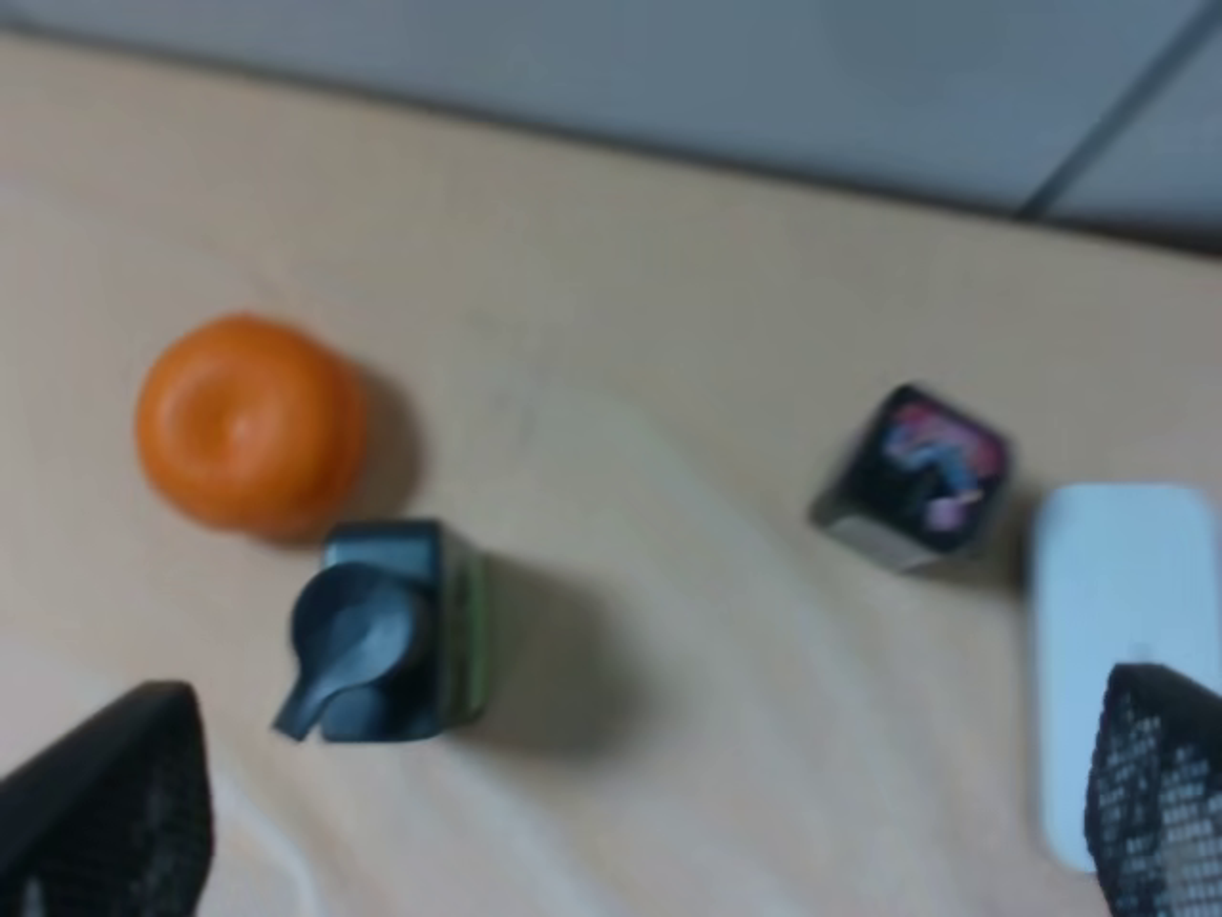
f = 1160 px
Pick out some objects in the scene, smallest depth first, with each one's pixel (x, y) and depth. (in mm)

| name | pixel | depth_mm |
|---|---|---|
| dark blue spoon | [352, 625] | 276 |
| small black box | [447, 688] | 311 |
| small black box | [927, 480] | 350 |
| orange round fruit | [245, 423] | 383 |

